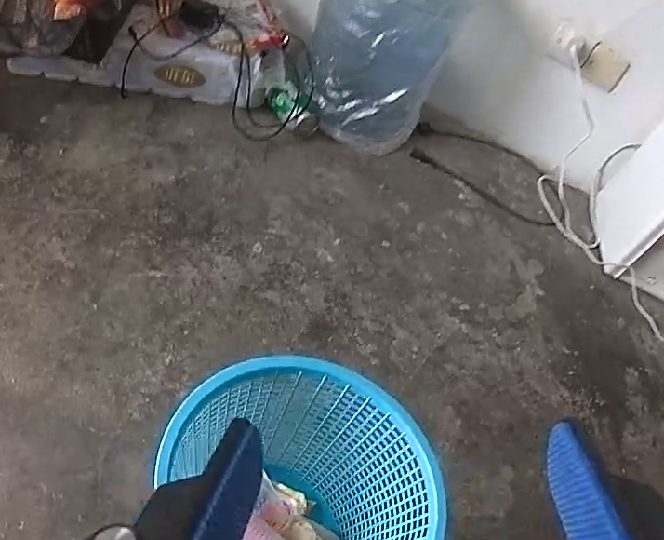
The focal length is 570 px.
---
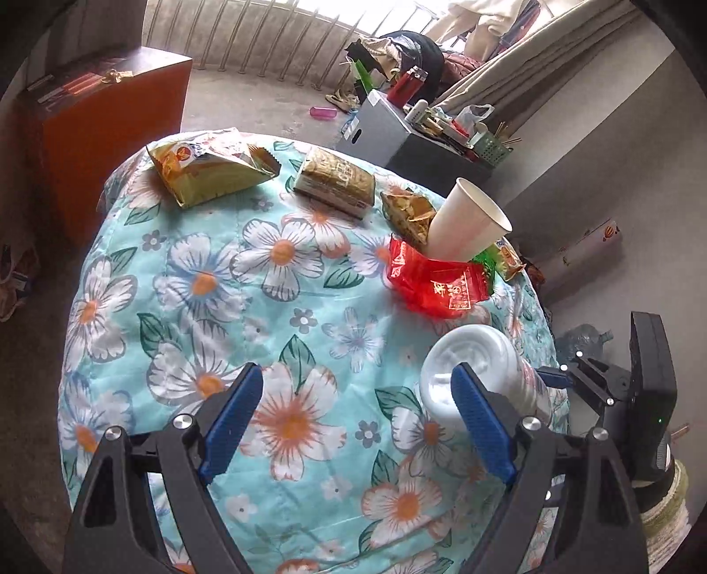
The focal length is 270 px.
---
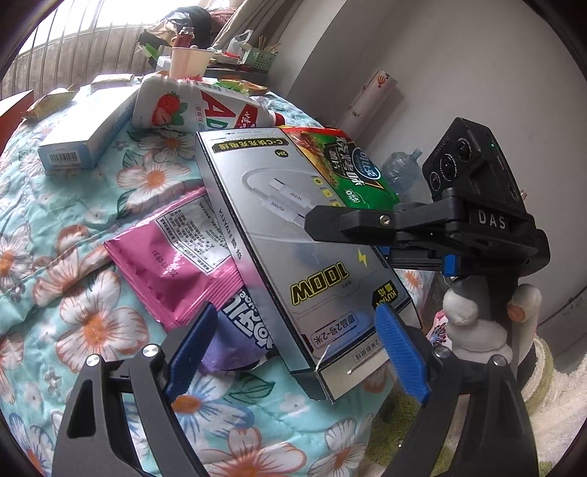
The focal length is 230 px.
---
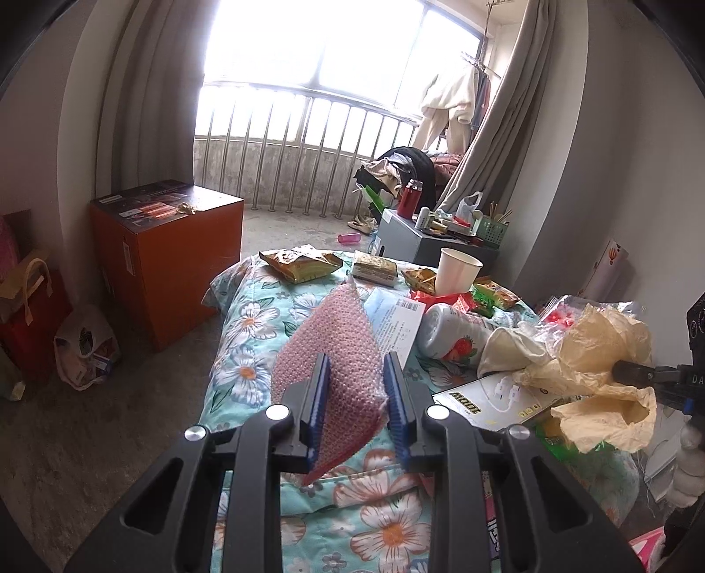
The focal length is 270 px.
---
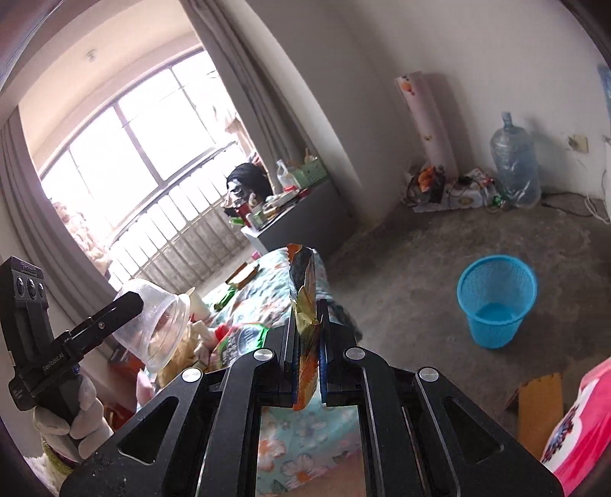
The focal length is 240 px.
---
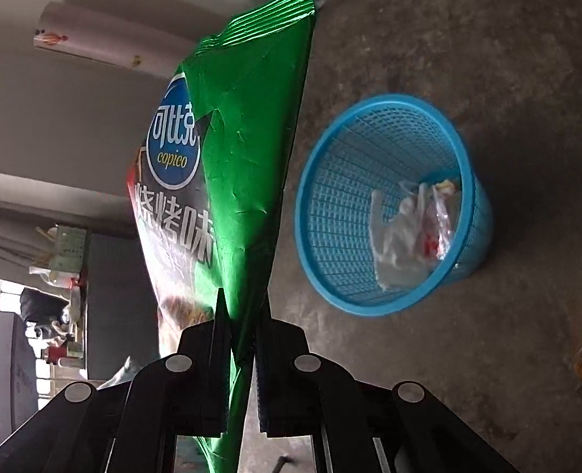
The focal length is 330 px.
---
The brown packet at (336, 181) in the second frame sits 22.4 centimeters from the camera.
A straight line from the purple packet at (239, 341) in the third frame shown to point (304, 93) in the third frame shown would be 157.3 centimeters long.
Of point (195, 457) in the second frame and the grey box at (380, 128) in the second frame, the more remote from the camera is the grey box at (380, 128) in the second frame.
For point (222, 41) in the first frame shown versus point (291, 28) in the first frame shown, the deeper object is point (291, 28) in the first frame shown.
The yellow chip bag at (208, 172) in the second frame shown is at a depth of 16.5 centimeters.
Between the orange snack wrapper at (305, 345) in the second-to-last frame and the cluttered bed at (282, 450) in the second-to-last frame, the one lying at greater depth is the cluttered bed.
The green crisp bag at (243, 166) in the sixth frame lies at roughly 10.3 centimeters from the camera.
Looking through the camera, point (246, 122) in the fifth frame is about 128.8 centimeters away.
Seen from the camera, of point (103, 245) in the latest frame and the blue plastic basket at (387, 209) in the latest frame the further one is point (103, 245) in the latest frame.
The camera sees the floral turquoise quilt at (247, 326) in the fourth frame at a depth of 28.1 centimeters.
